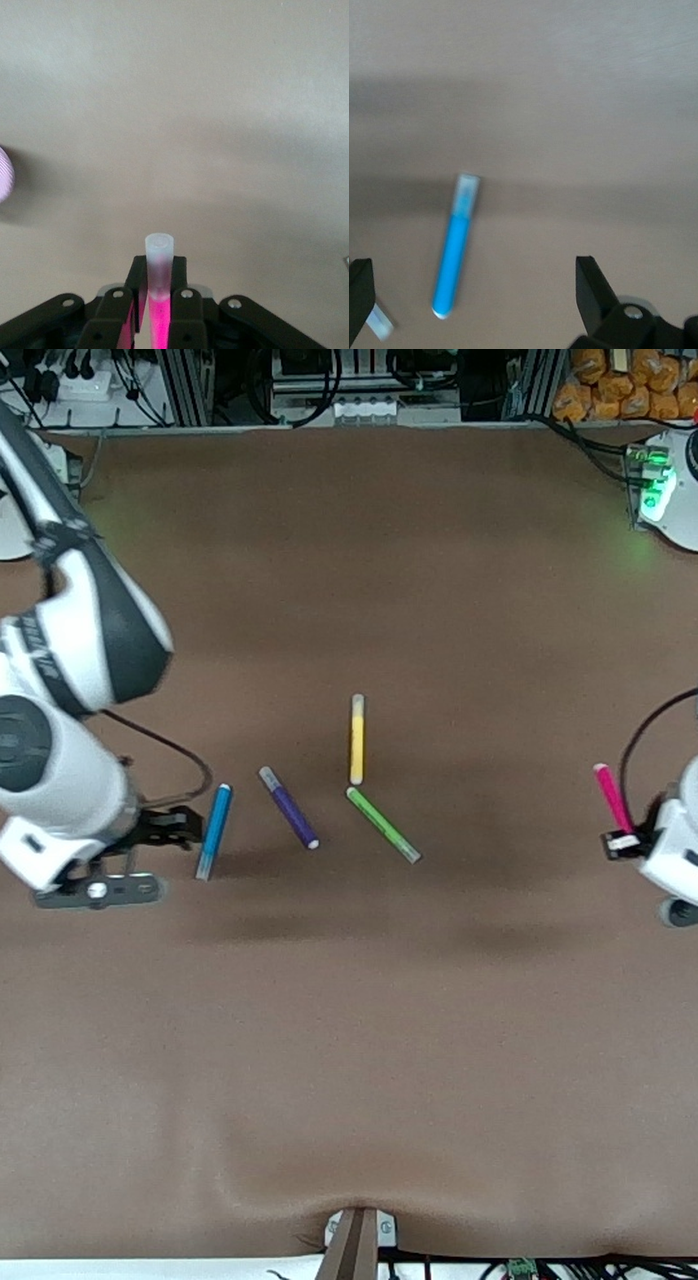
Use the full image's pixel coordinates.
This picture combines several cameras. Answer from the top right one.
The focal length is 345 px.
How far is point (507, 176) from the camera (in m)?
0.282
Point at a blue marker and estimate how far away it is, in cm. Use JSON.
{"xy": [454, 260], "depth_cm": 28.6}
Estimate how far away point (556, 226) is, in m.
0.291
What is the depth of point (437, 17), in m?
0.257
